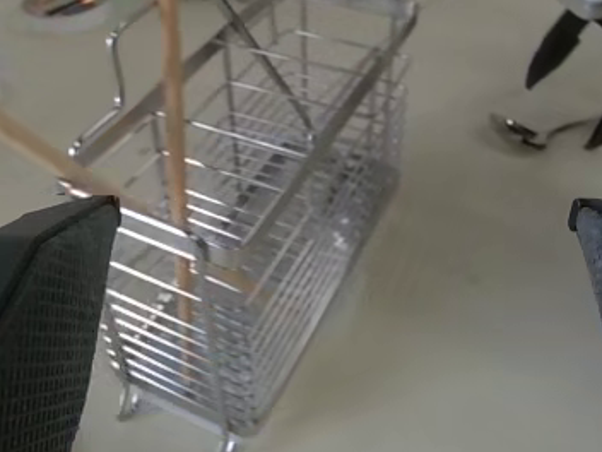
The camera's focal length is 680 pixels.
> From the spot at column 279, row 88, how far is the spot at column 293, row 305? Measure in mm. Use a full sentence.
The vector from the spot at column 279, row 88 to the spot at column 293, row 305 has a length of 113 millimetres.
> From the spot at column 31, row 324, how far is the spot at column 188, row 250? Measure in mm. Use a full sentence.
The vector from the spot at column 31, row 324 to the spot at column 188, row 250 has a length of 158 millimetres.
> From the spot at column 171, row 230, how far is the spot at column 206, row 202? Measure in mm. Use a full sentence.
The vector from the spot at column 171, row 230 to the spot at column 206, row 202 has a length of 198 millimetres.
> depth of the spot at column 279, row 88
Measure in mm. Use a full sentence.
Seen from the camera, the spot at column 279, row 88 lies at a depth of 352 millimetres.
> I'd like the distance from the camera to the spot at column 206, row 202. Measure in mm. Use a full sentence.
Seen from the camera, the spot at column 206, row 202 lies at a depth of 423 millimetres.
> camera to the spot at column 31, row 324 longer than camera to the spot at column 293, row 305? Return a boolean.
False
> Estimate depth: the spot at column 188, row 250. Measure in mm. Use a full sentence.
The estimated depth of the spot at column 188, row 250 from the camera is 229 millimetres.
